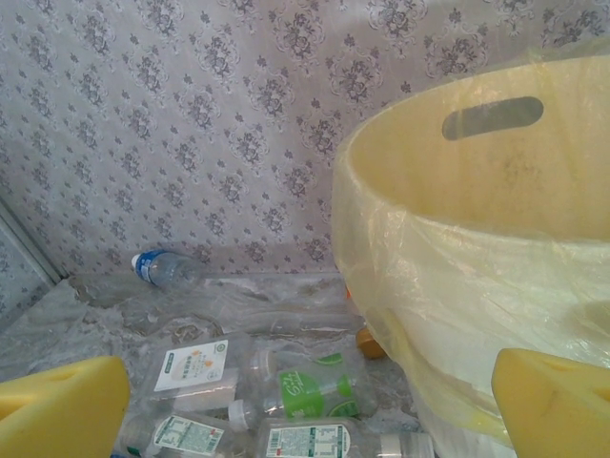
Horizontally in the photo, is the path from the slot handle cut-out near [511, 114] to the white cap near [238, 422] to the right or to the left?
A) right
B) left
B

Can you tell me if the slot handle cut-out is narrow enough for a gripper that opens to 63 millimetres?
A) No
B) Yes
B

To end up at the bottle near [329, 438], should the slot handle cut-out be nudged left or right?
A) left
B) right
A

